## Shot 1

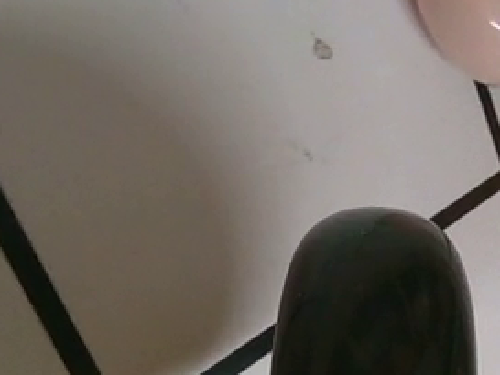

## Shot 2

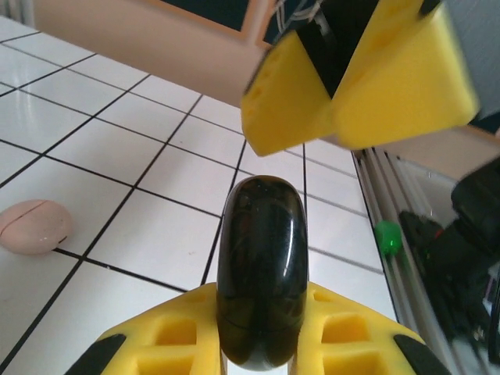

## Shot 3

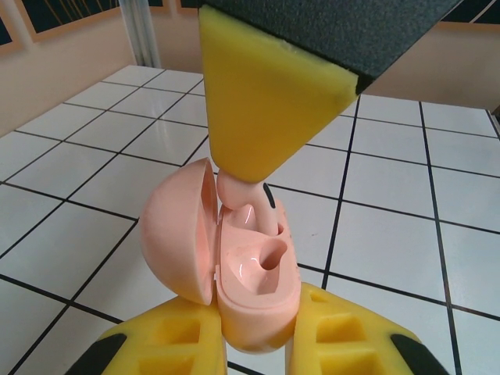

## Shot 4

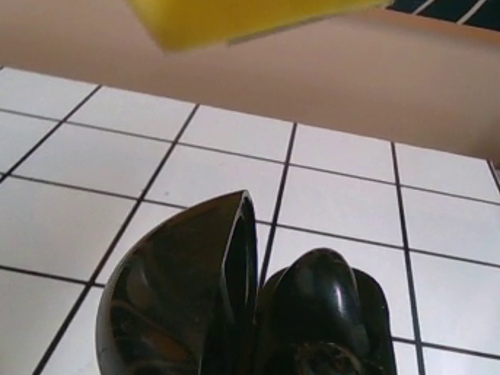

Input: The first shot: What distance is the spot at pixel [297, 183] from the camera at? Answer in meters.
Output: Roughly 0.129m.
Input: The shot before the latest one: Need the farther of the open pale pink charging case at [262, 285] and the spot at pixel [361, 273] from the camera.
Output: The spot at pixel [361, 273].
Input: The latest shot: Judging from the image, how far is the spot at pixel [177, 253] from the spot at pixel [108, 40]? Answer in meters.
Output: Roughly 0.619m.
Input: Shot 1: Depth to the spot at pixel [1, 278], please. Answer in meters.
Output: Roughly 0.104m.
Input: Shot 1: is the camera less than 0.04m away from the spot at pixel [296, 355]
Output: No.
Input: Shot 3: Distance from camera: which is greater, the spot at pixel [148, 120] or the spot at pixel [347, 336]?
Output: The spot at pixel [148, 120].
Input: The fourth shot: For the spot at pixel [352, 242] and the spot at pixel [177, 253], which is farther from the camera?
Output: The spot at pixel [352, 242].
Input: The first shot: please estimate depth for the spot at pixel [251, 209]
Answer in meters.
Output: Roughly 0.125m.
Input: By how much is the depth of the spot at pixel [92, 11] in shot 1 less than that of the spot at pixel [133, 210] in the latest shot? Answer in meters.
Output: 0.308m.
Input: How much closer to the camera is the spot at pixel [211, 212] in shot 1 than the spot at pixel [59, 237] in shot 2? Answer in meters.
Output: 0.121m.
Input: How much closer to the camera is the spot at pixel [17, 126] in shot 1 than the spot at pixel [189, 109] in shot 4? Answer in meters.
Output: 0.480m.
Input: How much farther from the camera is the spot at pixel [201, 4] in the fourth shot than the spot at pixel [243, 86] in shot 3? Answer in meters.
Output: 0.020m.
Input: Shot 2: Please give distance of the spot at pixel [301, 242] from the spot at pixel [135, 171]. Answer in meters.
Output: Roughly 0.317m.
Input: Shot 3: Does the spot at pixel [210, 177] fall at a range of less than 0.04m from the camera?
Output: No.
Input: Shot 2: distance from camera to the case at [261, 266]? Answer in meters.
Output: Roughly 0.061m.
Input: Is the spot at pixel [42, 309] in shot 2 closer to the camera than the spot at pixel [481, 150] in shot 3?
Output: Yes.
